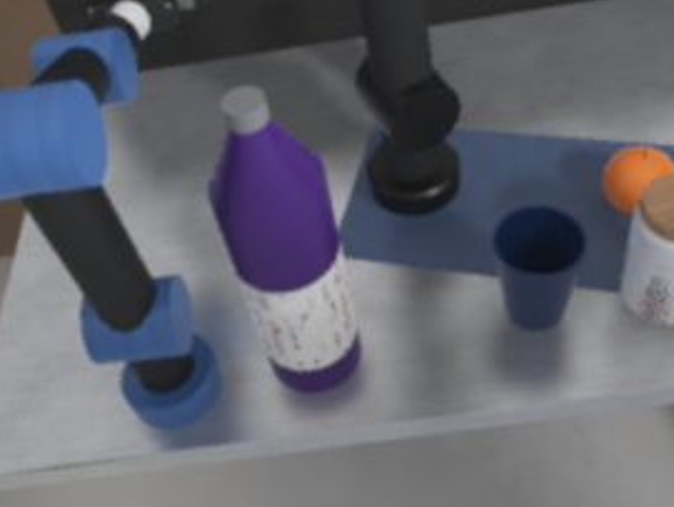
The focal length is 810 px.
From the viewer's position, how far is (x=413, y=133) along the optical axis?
30.31 inches

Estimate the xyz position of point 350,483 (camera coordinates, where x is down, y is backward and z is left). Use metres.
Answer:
(0.464, -1.654, -0.027)

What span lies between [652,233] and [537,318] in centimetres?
12.7

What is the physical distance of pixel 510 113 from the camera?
938 mm

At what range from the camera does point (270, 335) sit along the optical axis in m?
0.681

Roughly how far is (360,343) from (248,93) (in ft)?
1.005

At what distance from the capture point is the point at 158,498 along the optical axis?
1691 mm

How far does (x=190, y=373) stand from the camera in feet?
2.392

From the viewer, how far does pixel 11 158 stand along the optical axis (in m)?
0.479

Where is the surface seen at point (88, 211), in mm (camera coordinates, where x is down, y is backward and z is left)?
(-28, -540, 167)

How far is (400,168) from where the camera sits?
0.832 metres

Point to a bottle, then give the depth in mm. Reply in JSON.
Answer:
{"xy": [285, 246], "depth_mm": 581}

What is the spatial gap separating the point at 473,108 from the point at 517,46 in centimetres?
12.9

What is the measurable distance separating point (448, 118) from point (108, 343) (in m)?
0.375

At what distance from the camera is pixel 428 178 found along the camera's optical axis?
84.2 centimetres

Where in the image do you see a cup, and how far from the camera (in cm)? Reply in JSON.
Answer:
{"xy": [537, 253], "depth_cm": 75.3}
